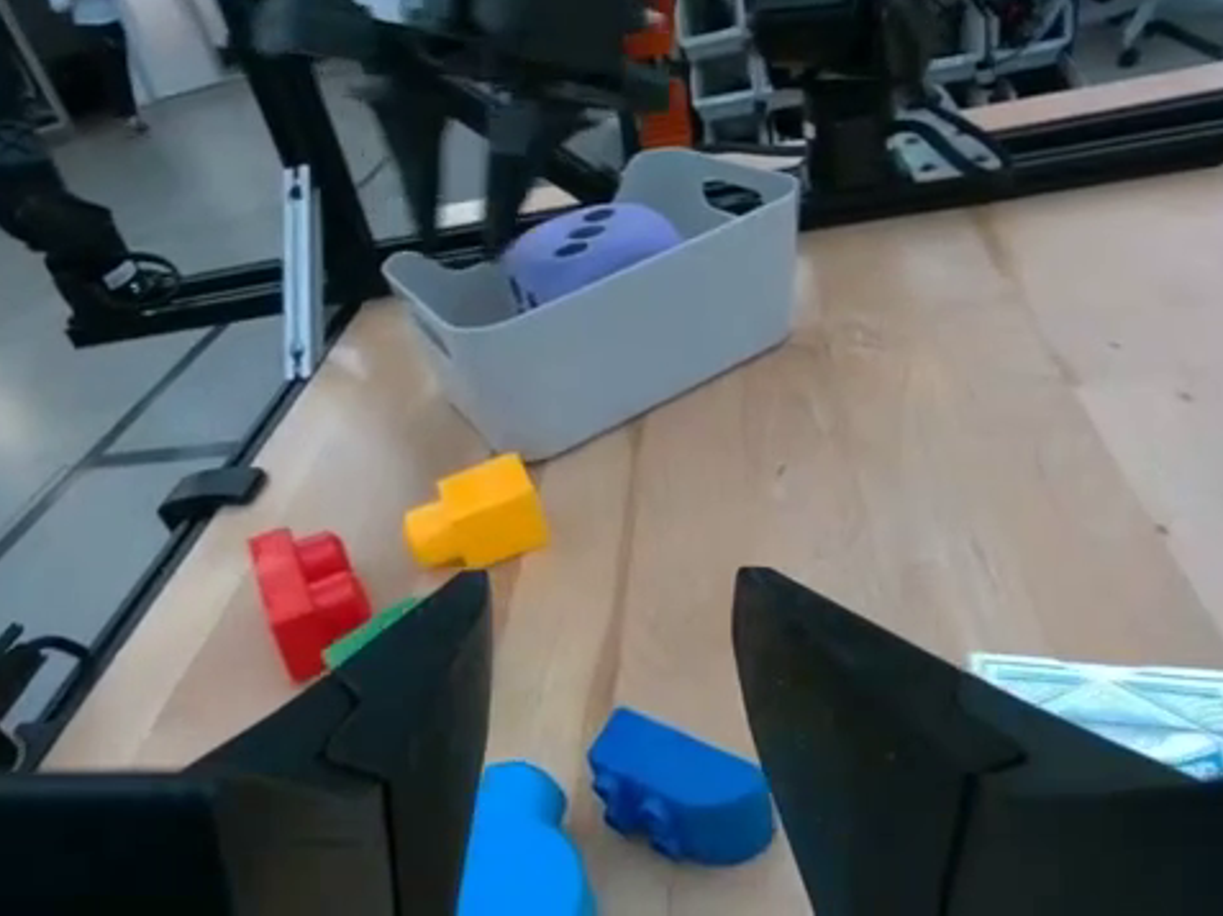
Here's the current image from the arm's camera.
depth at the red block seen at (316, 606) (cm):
32.1
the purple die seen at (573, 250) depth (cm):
40.3
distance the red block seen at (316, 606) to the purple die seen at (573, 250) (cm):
20.7
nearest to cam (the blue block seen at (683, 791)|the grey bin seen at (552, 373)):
blue block
